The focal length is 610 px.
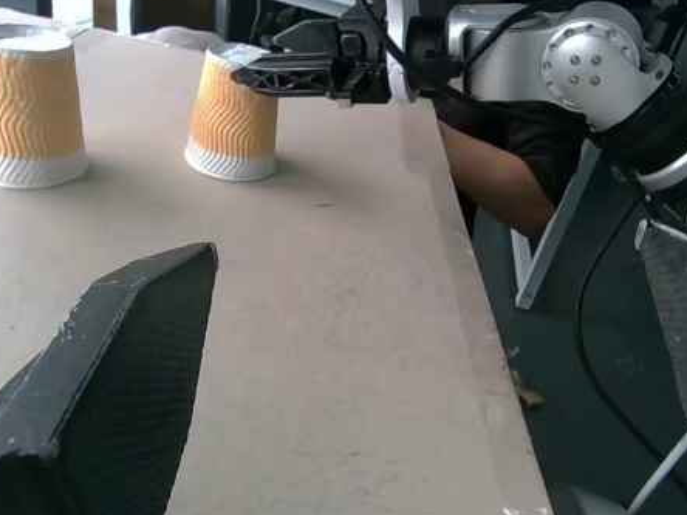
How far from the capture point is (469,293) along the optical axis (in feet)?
1.269

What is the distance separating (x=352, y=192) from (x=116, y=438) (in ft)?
1.339

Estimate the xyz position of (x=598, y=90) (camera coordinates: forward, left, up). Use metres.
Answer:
(0.364, -0.158, 0.104)

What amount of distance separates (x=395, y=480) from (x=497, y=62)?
0.263 meters

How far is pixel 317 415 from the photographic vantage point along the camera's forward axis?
0.934ft

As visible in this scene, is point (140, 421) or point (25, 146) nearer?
point (140, 421)

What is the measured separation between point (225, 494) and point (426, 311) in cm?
16.6

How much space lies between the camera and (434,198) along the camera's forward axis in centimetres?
48.6

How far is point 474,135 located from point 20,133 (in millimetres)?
644

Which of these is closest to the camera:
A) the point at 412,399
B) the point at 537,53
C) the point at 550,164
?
the point at 412,399

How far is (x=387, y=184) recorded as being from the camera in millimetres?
492

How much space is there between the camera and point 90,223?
37.2cm

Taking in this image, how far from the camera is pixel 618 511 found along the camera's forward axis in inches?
16.18

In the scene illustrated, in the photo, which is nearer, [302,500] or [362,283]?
[302,500]

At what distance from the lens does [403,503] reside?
0.255 m

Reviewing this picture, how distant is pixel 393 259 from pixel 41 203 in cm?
22.3

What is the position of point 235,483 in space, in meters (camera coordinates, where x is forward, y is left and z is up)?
(0.248, 0.042, -0.090)

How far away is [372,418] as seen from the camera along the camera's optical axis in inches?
11.37

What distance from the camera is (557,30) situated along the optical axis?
359 millimetres

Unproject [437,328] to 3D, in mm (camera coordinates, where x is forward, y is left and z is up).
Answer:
(353, -54, -41)

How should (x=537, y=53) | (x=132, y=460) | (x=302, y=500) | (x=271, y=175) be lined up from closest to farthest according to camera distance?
(x=132, y=460) < (x=302, y=500) < (x=537, y=53) < (x=271, y=175)
